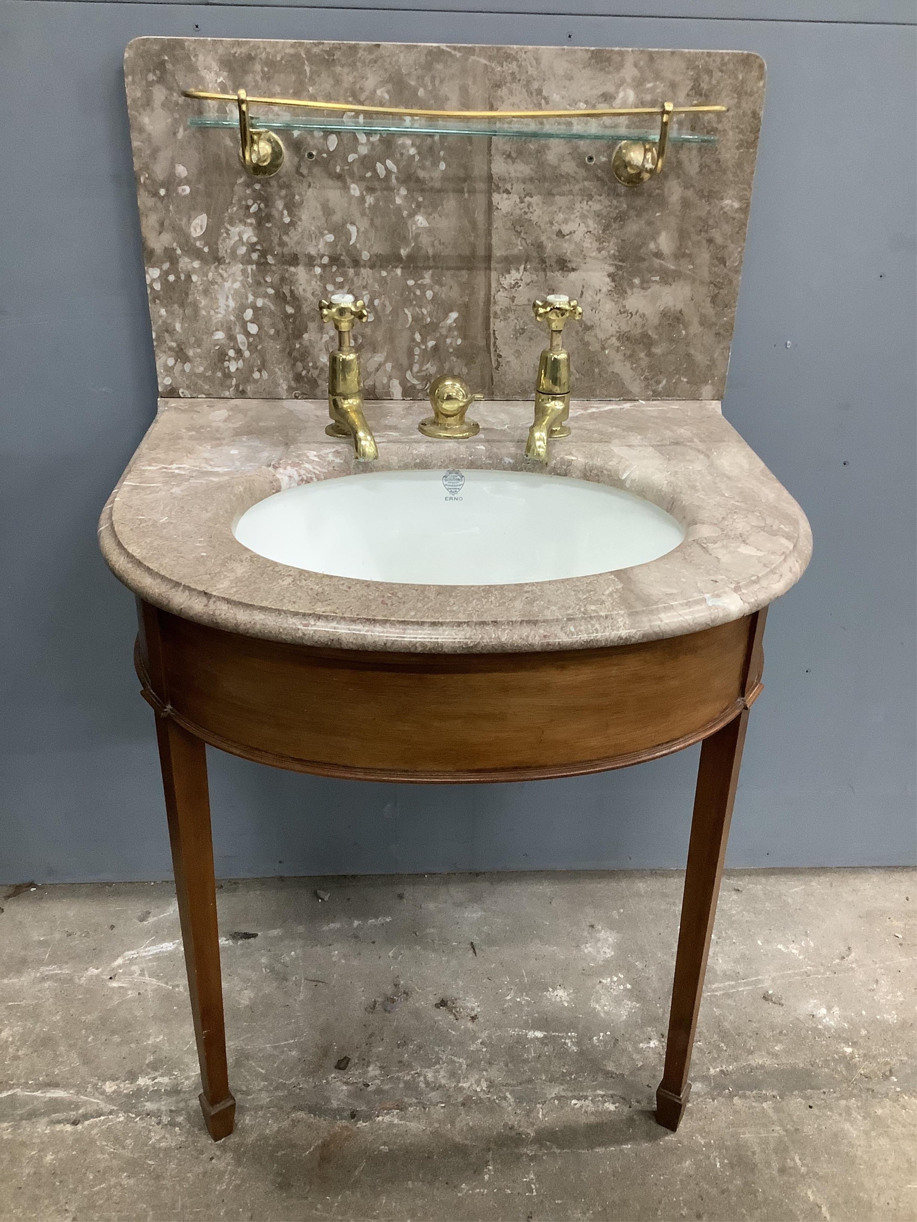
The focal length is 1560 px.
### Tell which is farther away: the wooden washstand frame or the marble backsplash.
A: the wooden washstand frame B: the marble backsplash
B

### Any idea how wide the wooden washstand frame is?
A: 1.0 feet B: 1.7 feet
B

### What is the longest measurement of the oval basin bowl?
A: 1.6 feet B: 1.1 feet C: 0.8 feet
A

